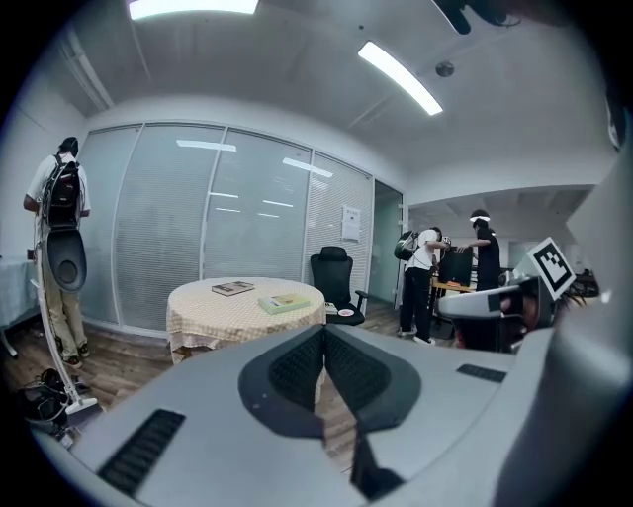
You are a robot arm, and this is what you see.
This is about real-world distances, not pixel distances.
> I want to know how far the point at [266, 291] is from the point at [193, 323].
Somewhere around 0.536 m.
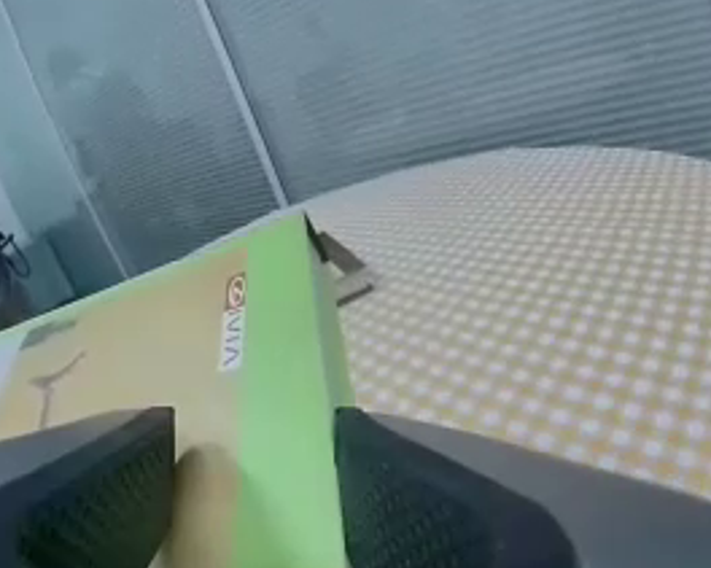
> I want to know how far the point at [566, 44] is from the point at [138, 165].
Somewhere around 1.359 m.
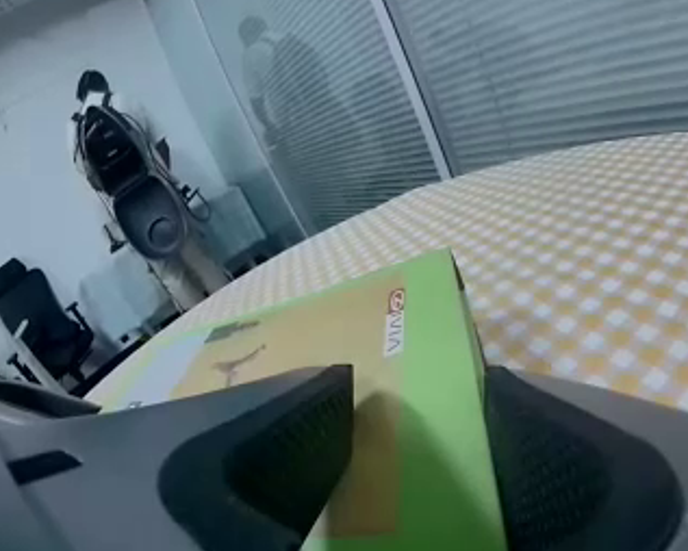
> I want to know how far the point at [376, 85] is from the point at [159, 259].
Somewhere around 1.509 m.
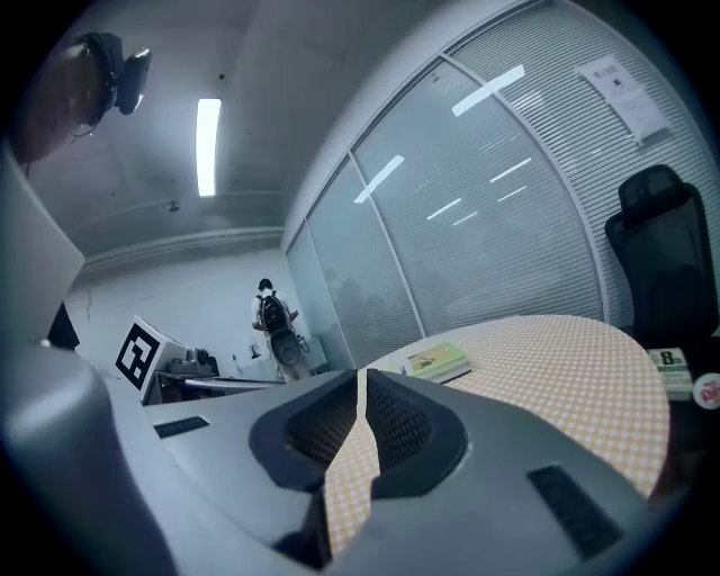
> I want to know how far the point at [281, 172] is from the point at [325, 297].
Somewhere around 2.129 m.
